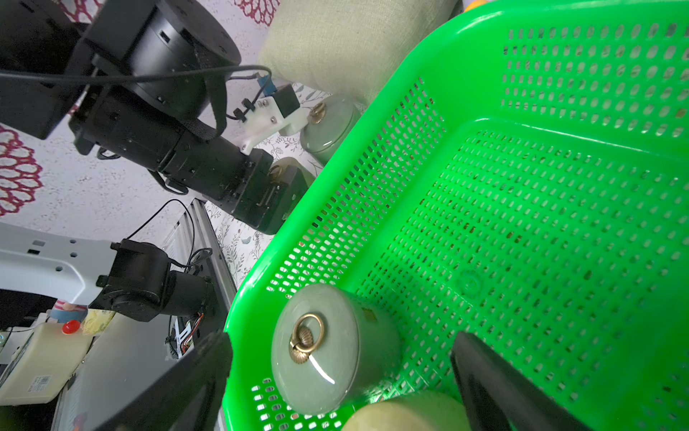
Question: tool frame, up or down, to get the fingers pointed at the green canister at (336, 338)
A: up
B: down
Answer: B

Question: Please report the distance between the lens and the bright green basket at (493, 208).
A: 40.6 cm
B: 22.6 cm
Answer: B

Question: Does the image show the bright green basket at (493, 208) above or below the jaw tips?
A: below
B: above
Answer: B

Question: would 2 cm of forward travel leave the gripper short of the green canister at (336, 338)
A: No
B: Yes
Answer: B

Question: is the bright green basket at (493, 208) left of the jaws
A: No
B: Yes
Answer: A

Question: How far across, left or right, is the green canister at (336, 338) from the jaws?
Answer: 0.5 cm to the left

